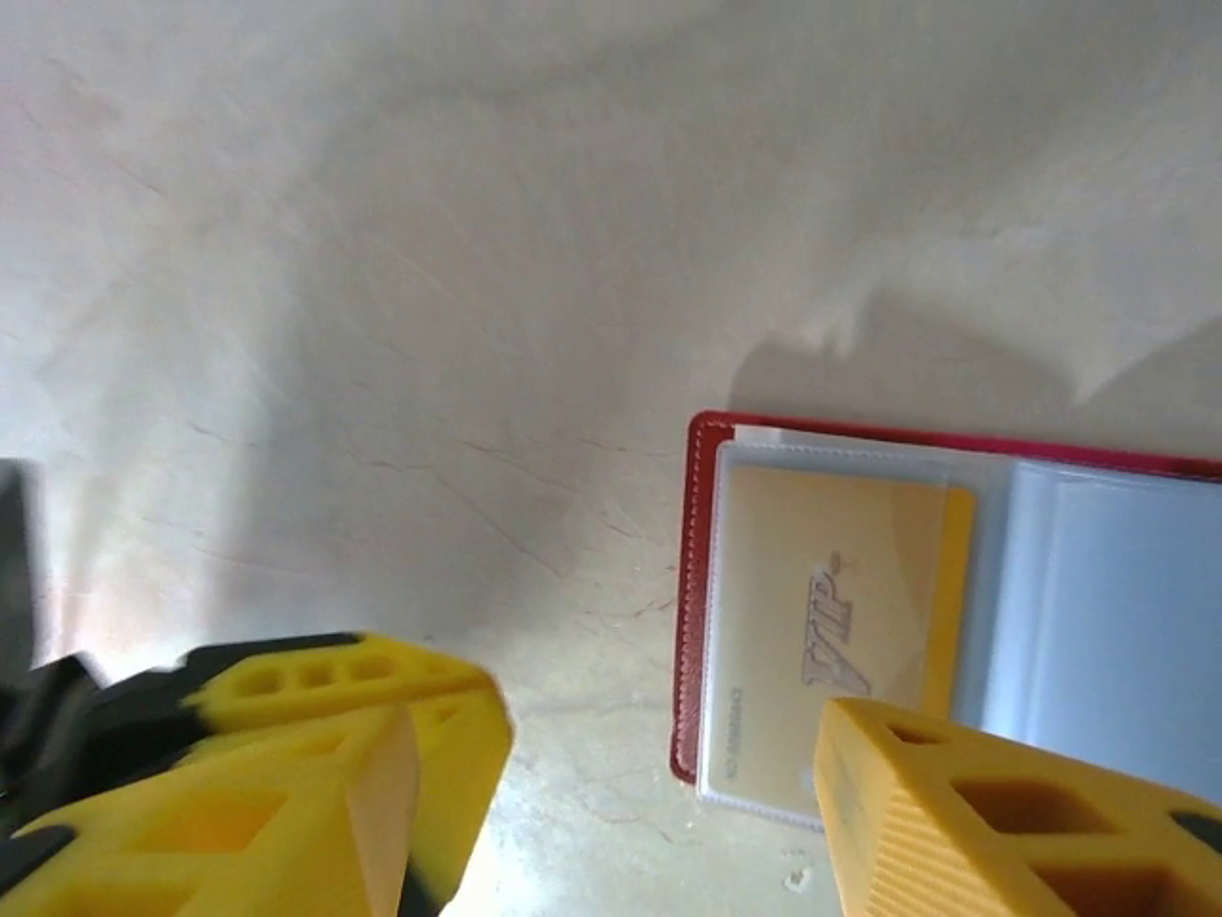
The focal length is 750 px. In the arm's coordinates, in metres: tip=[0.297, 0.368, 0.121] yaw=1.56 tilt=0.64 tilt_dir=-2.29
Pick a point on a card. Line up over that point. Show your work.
Card: pixel (829, 640)
Going straight down, the gripper lands at: (816, 585)
Gap right in the image ≈ 0.003 m
Gap up in the image ≈ -0.013 m
Image right, in the arm's axes = (cos(yaw), sin(yaw)) = (cos(1.56), sin(1.56)) = (0.011, 1.000)
Image up, in the arm's axes = (-sin(yaw), cos(yaw)) = (-1.000, 0.011)
Move = gap right × image right + gap up × image up = 0.003 × (0.011, 1.000) + (-0.013) × (-1.000, 0.011) = (0.013, 0.003) m
Target = tip + move = (0.297, 0.368) + (0.013, 0.003) = (0.310, 0.371) m
Length of the move = √(0.013² + 0.003²) = 0.013 m
Already lined up (within 0.02 m)? 0.013 < 0.02, so yes
